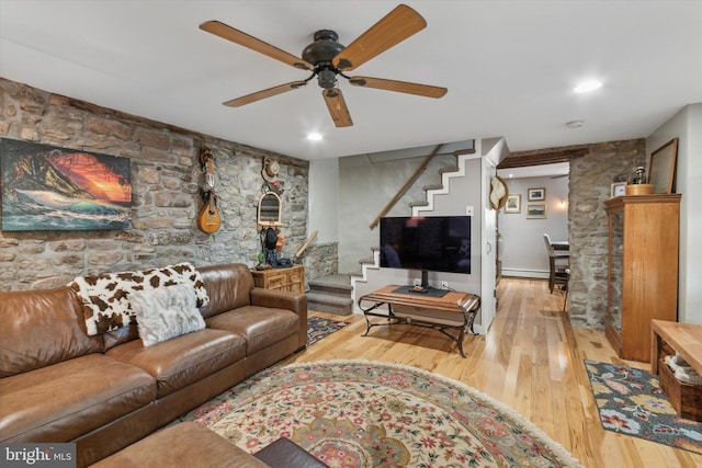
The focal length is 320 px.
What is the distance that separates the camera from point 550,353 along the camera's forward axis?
3.22 metres

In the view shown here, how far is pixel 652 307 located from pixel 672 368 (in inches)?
35.2

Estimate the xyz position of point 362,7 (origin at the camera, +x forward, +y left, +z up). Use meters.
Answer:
(1.47, -0.05, 1.06)

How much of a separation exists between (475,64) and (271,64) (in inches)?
51.0

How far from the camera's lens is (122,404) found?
1.77m

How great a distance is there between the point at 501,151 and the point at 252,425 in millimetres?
4026

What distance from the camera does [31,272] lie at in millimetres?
2373

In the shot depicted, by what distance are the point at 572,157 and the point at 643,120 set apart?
1084mm

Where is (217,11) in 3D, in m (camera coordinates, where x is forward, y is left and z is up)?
(1.51, 0.64, 1.07)

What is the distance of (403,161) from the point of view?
468 centimetres

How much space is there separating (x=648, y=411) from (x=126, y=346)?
3724 millimetres

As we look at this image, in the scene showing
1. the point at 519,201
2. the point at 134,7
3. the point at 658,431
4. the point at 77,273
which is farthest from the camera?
the point at 519,201

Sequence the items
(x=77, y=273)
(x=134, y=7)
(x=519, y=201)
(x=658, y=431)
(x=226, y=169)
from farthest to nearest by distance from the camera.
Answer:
(x=519, y=201) > (x=226, y=169) > (x=77, y=273) > (x=658, y=431) > (x=134, y=7)

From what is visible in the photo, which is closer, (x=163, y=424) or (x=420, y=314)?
(x=163, y=424)

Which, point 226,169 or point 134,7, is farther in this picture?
point 226,169

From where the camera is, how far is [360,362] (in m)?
2.98

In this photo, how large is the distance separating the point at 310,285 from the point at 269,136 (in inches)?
94.5

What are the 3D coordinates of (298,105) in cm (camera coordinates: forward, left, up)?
(271, 45, 110)

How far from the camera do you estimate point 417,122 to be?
3170 millimetres

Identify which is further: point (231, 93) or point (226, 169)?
point (226, 169)

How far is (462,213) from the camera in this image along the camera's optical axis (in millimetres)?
3867

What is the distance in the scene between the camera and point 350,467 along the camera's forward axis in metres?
1.73

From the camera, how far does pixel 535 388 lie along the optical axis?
8.28 feet
